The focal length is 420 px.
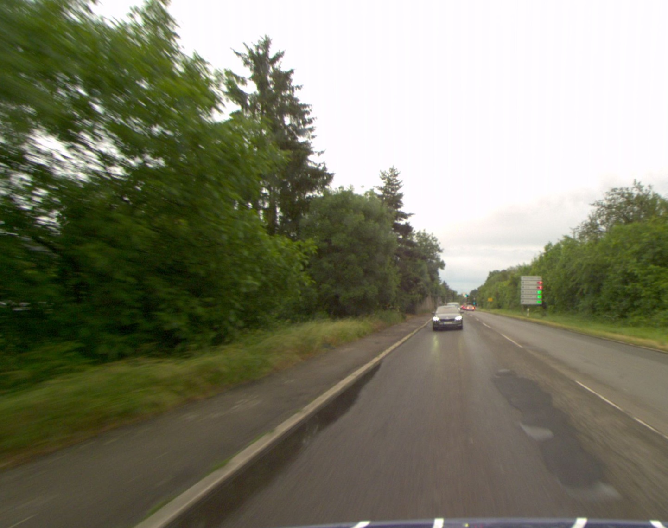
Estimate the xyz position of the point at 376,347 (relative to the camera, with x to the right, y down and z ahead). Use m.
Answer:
(1.64, 3.07, 15.45)

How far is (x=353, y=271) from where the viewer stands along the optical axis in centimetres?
2151

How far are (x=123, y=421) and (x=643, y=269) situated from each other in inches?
953

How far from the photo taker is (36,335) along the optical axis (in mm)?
8999

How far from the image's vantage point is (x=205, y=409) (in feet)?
23.3

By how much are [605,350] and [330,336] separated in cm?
937

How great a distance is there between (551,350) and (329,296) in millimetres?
12253

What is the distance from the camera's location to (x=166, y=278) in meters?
11.4

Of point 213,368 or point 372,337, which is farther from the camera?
point 372,337

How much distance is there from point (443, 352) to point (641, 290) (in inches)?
549

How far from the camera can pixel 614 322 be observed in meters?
22.6

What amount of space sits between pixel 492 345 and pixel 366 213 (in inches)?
429

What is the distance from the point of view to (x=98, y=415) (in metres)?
5.41

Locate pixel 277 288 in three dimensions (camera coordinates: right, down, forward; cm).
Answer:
(-143, 73, 1258)

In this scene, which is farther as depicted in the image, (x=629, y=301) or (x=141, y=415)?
(x=629, y=301)

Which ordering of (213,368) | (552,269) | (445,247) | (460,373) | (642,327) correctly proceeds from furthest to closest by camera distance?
1. (445,247)
2. (552,269)
3. (642,327)
4. (460,373)
5. (213,368)

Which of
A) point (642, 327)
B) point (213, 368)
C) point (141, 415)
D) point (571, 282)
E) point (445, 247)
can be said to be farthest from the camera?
point (445, 247)

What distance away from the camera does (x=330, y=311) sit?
78.4 feet

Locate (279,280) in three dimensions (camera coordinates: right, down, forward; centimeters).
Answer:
(-133, 46, 1220)

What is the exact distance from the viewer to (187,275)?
36.5 ft

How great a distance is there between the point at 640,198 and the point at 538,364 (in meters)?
27.9

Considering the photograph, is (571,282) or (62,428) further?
(571,282)

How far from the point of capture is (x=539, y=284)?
45922mm
